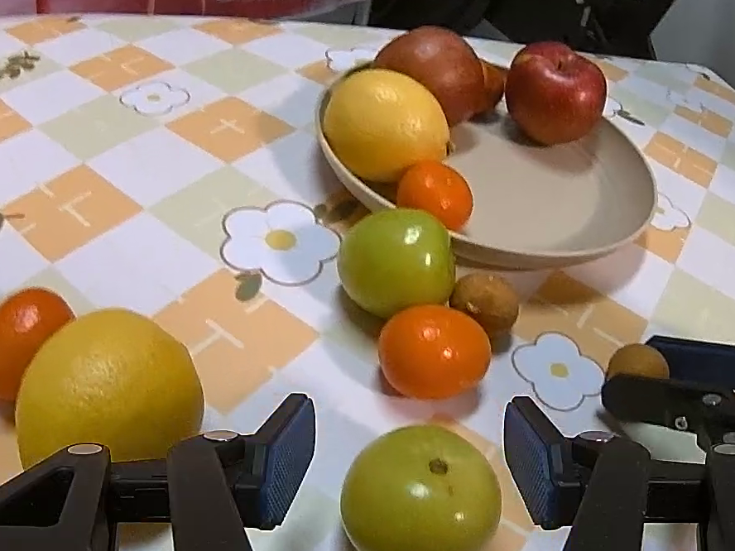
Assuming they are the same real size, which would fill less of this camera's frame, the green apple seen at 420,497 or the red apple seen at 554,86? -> the red apple
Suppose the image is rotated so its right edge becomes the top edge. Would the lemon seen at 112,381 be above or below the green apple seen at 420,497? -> below
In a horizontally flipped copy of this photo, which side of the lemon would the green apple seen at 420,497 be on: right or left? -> left
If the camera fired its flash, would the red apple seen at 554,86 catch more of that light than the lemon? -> no
